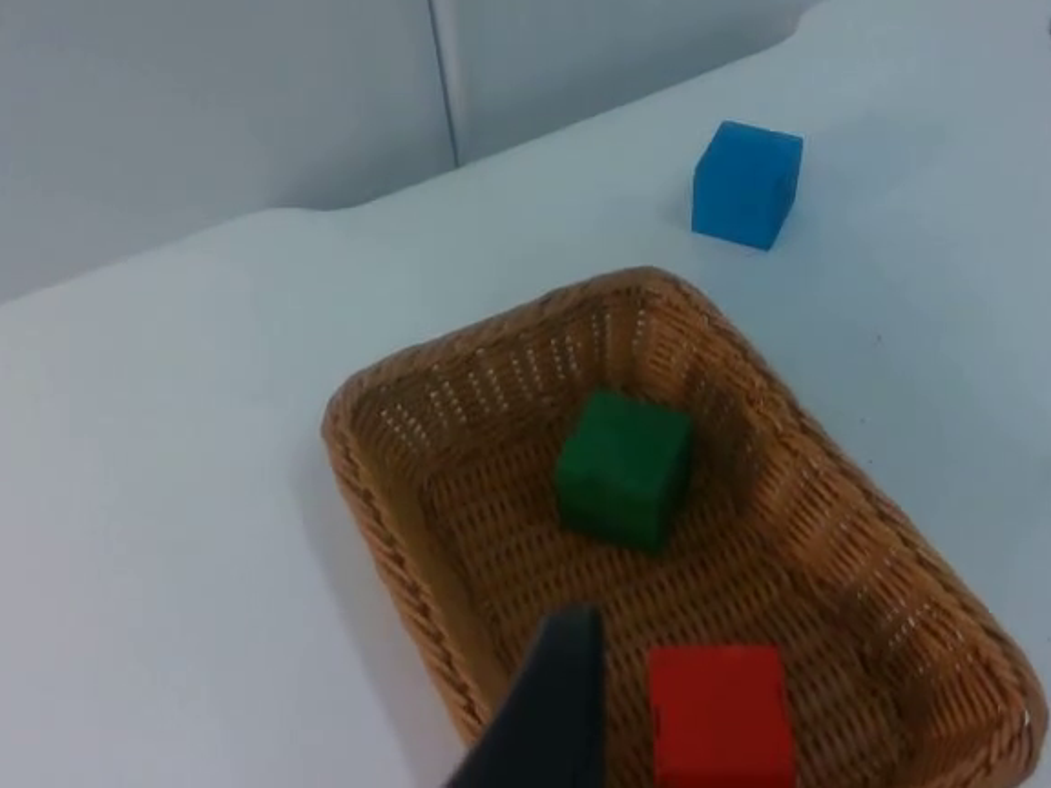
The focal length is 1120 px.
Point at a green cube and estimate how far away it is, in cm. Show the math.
Position in the image: (624, 467)
Opposite edges: (603, 540), (643, 399)
Apparent span = sqrt((643 - 603)^2 + (540 - 399)^2) = 147 px
Actual span ≈ 6.7 cm
Distance = focal length * actual span / apparent span = 1120 * 6.7 / 147 = 51.0 cm
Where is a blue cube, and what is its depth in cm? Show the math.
Position in the image: (743, 186)
Opposite edges: (732, 242), (757, 126)
Apparent span = sqrt((757 - 732)^2 + (242 - 126)^2) = 119 px
Actual span ≈ 6.8 cm
Distance = focal length * actual span / apparent span = 1120 * 6.8 / 119 = 64.0 cm
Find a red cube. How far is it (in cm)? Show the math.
Position in the image: (721, 717)
Opposite edges: (652, 715), (789, 715)
Apparent span = 789 - 652 = 137 px
Actual span ≈ 4.9 cm
Distance = focal length * actual span / apparent span = 1120 * 4.9 / 137 = 40.1 cm
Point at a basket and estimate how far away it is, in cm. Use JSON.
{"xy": [402, 513], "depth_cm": 49.9}
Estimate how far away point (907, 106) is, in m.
0.743
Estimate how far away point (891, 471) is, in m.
0.550
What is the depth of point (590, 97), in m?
0.785
